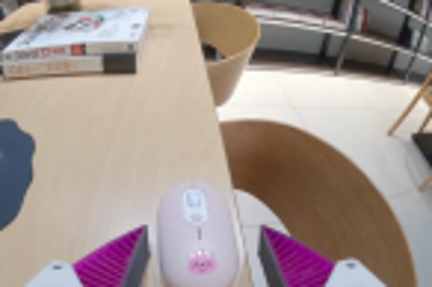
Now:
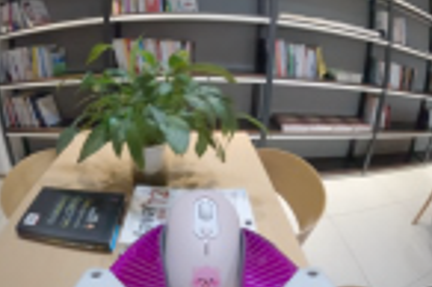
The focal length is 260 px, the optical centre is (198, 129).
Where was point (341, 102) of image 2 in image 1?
out of view
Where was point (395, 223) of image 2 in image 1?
[367, 128]
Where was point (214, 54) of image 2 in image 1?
out of view
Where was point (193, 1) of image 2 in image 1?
out of view
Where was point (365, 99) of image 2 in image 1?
out of view
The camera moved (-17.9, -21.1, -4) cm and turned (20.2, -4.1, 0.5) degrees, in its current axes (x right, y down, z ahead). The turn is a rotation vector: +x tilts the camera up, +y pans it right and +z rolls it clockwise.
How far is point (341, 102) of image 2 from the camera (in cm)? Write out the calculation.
Match in image 1: out of view, so can't triangulate
Estimated depth ≈ 219.1 cm
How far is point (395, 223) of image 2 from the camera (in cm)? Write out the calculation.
Match in image 1: (367, 128)
Lens distortion: too large to triangulate
Estimated depth ≈ 145.9 cm
